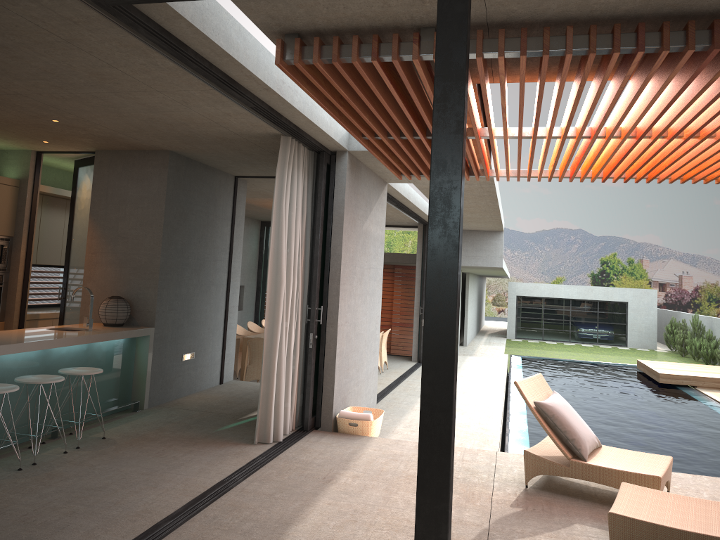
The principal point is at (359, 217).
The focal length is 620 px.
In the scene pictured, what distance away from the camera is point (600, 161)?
19.7ft

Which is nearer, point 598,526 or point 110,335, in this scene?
point 598,526

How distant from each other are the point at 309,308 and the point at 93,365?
7.38 feet

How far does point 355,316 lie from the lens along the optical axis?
7271mm

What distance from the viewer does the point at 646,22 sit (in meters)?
3.15

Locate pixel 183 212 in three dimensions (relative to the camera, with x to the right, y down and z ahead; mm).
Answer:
(-2157, -63, 7610)

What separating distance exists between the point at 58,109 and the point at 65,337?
2.08 m

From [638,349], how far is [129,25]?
2976 centimetres

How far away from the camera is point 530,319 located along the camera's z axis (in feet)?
100

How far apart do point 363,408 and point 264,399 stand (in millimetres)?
1590

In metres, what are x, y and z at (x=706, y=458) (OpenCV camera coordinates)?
(4.11, 2.86, 7.37)

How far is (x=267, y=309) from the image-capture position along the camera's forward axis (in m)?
5.93

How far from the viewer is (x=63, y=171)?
9.34 meters

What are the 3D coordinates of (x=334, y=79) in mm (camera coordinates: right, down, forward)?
(-155, -837, 3751)

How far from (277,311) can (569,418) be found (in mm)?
2745

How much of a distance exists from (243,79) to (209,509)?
2.97 meters

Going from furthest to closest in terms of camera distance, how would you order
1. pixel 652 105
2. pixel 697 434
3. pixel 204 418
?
pixel 697 434 > pixel 204 418 > pixel 652 105

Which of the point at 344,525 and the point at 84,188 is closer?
the point at 344,525

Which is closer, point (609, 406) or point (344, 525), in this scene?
point (344, 525)

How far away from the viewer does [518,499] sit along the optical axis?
472 centimetres

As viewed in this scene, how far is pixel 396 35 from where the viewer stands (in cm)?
334

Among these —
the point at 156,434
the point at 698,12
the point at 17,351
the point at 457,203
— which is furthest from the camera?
the point at 156,434

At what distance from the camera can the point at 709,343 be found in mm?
22970
